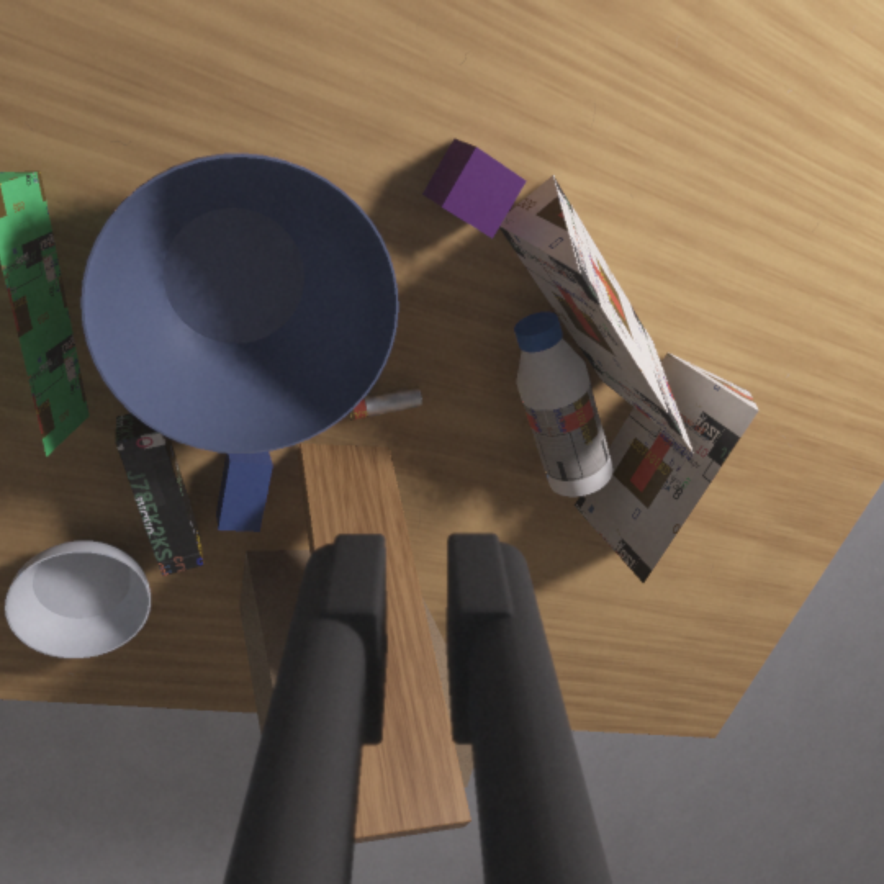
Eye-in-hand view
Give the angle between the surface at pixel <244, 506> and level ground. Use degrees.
0

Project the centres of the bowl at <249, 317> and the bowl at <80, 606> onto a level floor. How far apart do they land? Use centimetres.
23.3

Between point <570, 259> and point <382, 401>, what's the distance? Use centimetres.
16.5

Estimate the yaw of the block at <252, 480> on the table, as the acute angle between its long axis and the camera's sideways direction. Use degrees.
74

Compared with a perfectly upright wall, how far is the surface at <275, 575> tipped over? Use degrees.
0

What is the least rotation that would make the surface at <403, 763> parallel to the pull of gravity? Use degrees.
24

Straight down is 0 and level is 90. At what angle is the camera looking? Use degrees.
34

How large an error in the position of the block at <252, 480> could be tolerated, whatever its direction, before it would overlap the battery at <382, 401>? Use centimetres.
5.8

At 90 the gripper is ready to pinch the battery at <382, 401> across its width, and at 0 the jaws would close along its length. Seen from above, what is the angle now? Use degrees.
4

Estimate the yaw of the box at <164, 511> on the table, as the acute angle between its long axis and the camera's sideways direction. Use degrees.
84

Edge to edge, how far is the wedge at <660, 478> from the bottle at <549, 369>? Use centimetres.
1.5

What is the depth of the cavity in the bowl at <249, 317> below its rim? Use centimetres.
7.2

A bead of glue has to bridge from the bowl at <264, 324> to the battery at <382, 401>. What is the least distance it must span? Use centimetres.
4.9

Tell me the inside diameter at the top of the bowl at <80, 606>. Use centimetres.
8.3

